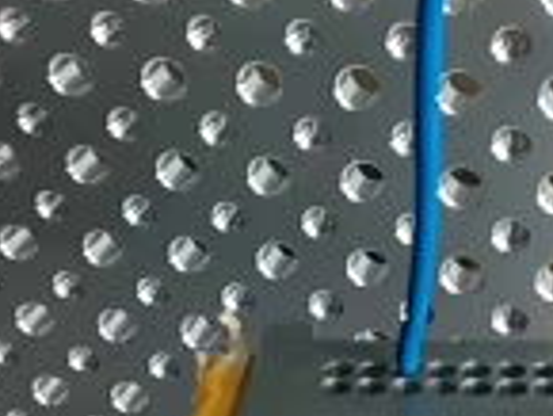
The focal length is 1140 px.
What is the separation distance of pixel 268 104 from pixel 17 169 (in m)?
0.061

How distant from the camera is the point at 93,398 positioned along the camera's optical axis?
0.279 m

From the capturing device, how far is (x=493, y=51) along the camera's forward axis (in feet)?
0.692

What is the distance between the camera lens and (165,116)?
9.39 inches

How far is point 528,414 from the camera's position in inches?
4.35

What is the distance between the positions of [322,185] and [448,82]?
0.115 ft

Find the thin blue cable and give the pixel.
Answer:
[432,89]

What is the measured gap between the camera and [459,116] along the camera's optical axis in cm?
21.9

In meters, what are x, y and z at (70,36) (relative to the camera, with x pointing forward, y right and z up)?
(0.237, -0.040, 0.034)

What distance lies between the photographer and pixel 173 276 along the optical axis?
0.839 ft

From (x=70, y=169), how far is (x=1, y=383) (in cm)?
6.4

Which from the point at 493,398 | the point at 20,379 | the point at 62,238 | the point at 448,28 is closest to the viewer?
the point at 493,398

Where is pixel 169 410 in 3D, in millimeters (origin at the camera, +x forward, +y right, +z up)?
(274, -25, -47)

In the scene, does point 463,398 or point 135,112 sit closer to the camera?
point 463,398

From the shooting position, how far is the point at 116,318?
0.270 metres

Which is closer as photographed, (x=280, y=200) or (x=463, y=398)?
(x=463, y=398)

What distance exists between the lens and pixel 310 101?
22.7 cm
